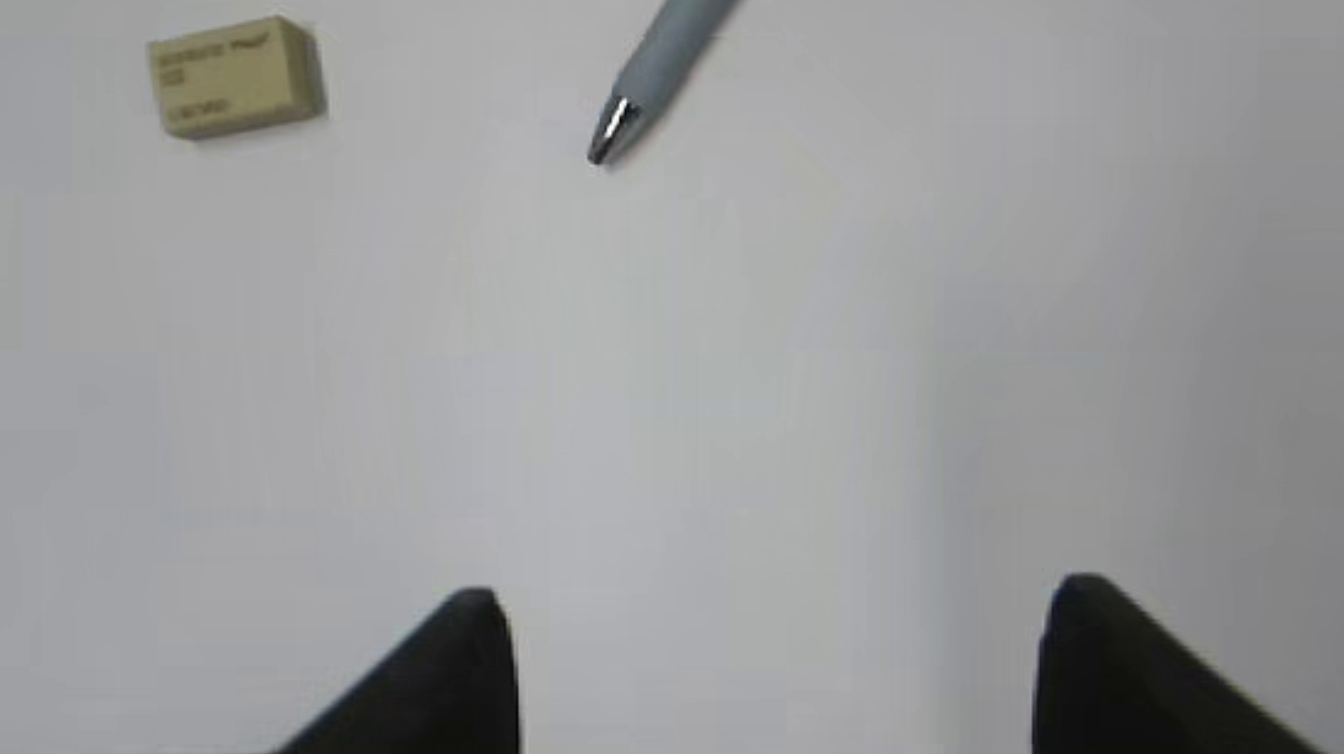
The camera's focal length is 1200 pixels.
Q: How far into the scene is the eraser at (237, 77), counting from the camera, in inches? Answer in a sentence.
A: The eraser at (237, 77) sits 10.6 in from the camera.
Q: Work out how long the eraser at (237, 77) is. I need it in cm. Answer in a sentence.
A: At its longest, the eraser at (237, 77) measures roughly 3.4 cm.
